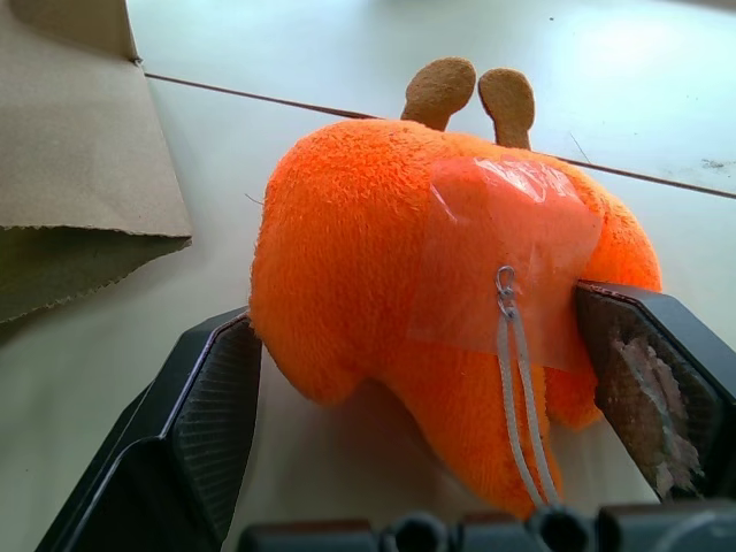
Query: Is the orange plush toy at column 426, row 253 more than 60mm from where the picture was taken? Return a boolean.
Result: True
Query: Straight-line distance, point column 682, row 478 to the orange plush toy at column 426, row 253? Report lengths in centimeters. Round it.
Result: 5cm.
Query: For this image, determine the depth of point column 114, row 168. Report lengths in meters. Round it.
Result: 0.14m.
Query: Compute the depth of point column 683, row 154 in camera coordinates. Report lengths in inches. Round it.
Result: 7in.
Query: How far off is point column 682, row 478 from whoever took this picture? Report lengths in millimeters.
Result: 64mm.
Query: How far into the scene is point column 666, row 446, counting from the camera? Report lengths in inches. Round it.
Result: 3in.
